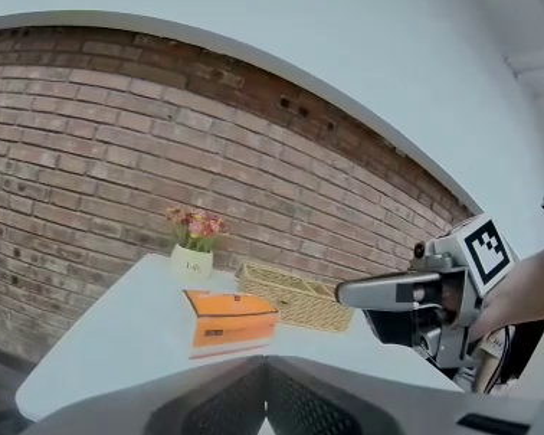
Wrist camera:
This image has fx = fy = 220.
Prompt: camera to pixel (x=369, y=102) distance pls
Response: Maybe 684 millimeters.

Prompt: Now determine: pixel (x=269, y=330) or pixel (x=379, y=297), which is farther from the camera?
Response: I think pixel (x=269, y=330).

Prompt: Is pixel (x=300, y=163) at a shallower depth than pixel (x=317, y=319)?
Response: no

Prompt: distance from camera to pixel (x=338, y=56)?
Response: Its depth is about 641 millimeters.

Prompt: How far is pixel (x=353, y=121) from me, looking through this camera?
Response: Approximately 825 millimeters.

